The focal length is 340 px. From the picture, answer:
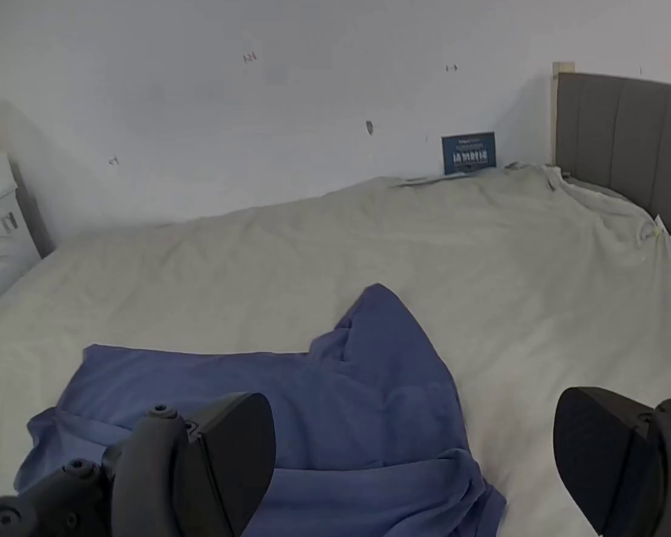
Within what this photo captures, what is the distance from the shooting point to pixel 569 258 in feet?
1.578

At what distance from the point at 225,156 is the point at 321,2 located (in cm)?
57.3

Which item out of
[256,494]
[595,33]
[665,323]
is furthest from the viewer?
[595,33]

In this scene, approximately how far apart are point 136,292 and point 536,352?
2.631 ft

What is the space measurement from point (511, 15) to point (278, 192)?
0.946 m

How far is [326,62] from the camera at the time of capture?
0.915 metres

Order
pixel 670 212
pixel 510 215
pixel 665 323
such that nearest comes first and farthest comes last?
pixel 665 323
pixel 670 212
pixel 510 215

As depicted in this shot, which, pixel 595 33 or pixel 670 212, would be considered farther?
pixel 595 33

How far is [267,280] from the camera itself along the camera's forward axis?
666mm

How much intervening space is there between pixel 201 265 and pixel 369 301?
477 millimetres

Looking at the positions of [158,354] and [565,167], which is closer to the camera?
[158,354]

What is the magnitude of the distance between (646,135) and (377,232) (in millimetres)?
607

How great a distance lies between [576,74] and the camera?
0.662 m

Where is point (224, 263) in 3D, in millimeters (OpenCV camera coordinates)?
(-253, -8, 769)

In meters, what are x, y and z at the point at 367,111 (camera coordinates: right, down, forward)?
(0.083, -0.476, 0.981)

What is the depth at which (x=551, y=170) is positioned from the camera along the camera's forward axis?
2.452 ft

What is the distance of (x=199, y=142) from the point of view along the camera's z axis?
1.077m

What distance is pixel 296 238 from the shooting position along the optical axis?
0.798 m

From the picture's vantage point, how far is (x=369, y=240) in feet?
2.328

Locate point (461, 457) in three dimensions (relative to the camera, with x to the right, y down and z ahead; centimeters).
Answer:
(11.1, 18.5, 28.7)

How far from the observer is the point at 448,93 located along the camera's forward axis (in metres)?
0.920

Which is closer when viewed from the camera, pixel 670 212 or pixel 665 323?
pixel 665 323

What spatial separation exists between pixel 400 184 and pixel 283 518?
90.5 centimetres
